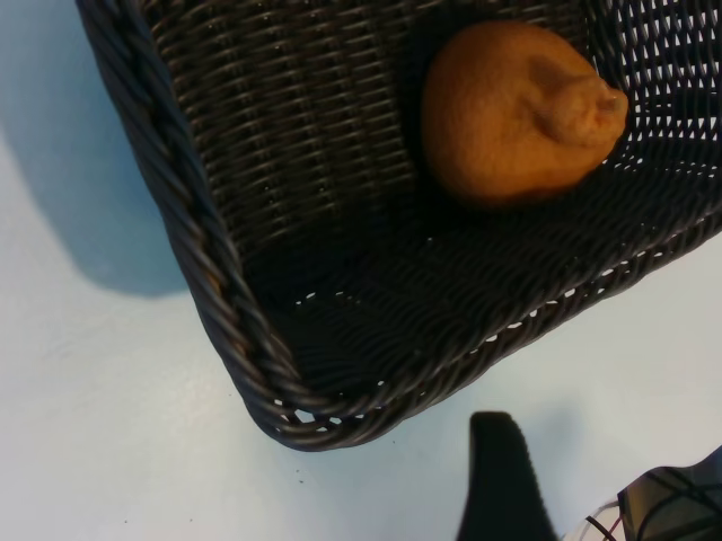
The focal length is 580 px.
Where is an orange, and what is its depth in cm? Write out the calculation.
Location: (514, 113)
Edge pixels: (437, 52), (578, 181)
Apparent size = √((578 - 437)² + (181 - 52)²) = 191 px
Physical size ≈ 6.3 cm
Depth = focal length × physical size / apparent size = 580 × 6.3 / 191 = 19.1 cm
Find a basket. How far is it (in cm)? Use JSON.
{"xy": [168, 180], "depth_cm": 12.4}
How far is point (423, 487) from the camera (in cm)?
23.5
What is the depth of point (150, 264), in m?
0.165
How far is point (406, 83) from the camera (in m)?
0.192
